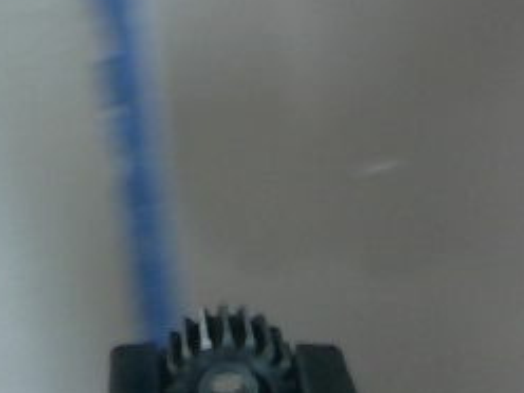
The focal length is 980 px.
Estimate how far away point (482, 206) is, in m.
0.198
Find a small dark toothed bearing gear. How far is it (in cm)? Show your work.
Location: (231, 387)
Edge pixels: (165, 387), (298, 387)
Apparent size = 298 - 165 = 133 px
Physical size ≈ 1.9 cm
Depth = focal length * physical size / apparent size = 980 * 1.9 / 133 = 14.0 cm
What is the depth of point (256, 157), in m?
0.199
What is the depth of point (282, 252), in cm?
20.3
